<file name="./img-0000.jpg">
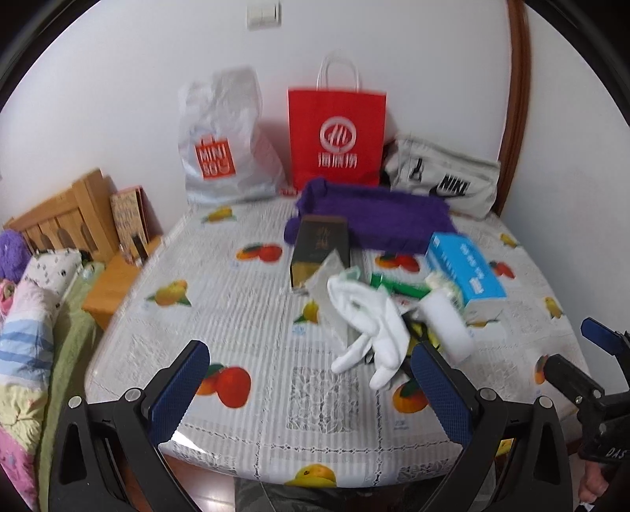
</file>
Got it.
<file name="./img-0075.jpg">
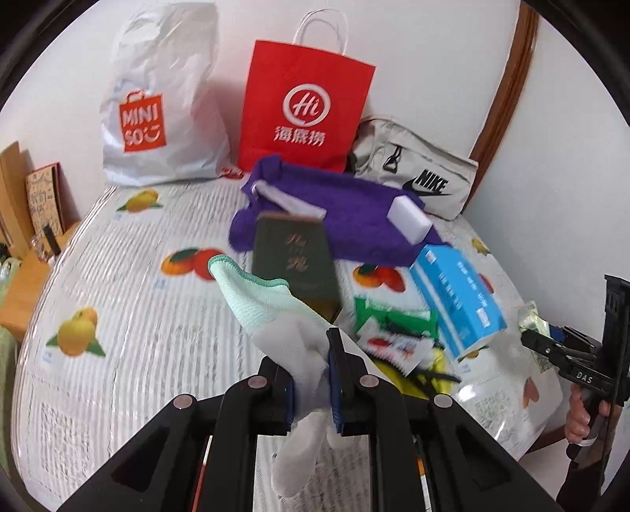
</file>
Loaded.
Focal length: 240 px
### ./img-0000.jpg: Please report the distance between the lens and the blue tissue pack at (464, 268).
About 315 millimeters.

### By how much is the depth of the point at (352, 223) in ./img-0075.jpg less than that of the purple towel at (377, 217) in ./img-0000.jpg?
116 millimeters.

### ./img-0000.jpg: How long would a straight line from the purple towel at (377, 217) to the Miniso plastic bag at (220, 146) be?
About 376 millimeters.

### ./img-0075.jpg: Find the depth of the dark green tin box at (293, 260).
About 222 millimeters.

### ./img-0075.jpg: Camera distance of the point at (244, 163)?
About 438 millimeters.

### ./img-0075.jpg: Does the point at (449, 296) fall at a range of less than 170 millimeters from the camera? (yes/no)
No.

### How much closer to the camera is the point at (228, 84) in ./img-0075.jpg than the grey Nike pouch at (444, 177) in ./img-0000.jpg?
134 millimeters.

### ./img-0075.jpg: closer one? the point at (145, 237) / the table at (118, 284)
The table at (118, 284).

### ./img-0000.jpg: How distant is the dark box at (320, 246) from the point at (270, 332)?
About 135 millimeters.

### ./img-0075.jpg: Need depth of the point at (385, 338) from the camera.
About 233 millimeters.

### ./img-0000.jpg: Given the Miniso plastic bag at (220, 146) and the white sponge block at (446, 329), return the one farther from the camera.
The Miniso plastic bag.

